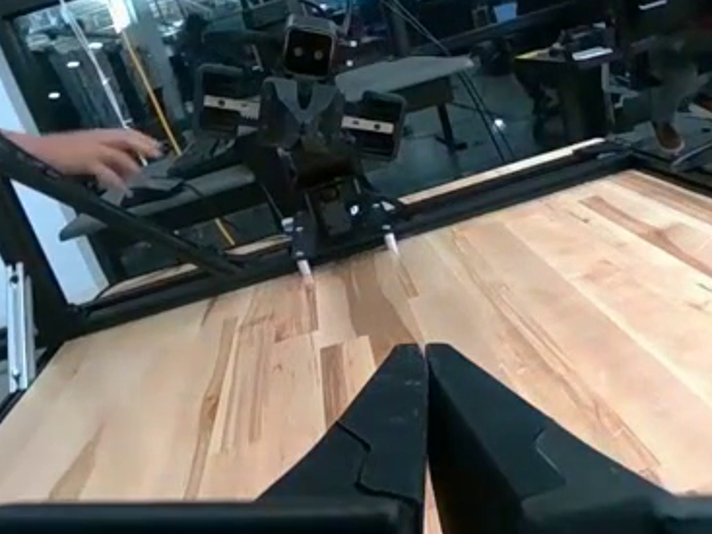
From the camera's point of view, is the spot at pixel (x=138, y=195) or the spot at pixel (x=408, y=441) farther away? The spot at pixel (x=138, y=195).
how far is the spot at pixel (x=323, y=247) from the spot at pixel (x=156, y=294) in real life 217 millimetres.
How far into the scene is the spot at pixel (x=639, y=150), counting from the camera? 748 millimetres.
Compared with the spot at pixel (x=458, y=430), is the spot at pixel (x=156, y=294) farther from the camera? Return a boolean. True
So is the spot at pixel (x=323, y=247) further from the camera than 1000 millimetres, would you say? Return a boolean. False
How far from the camera would you say the spot at pixel (x=334, y=375) is? 502 millimetres.
